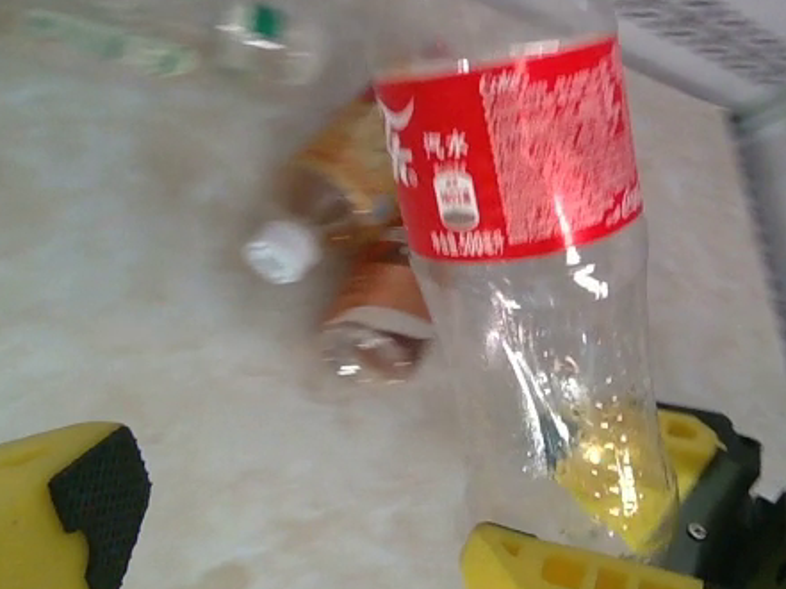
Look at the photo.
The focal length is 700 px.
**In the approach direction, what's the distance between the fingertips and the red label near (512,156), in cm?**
It's 7.9 cm.

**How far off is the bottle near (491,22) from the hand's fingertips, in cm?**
About 9.8 cm straight-line.

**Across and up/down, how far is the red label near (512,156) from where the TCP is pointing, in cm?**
Move 0.6 cm right and 1.2 cm up.

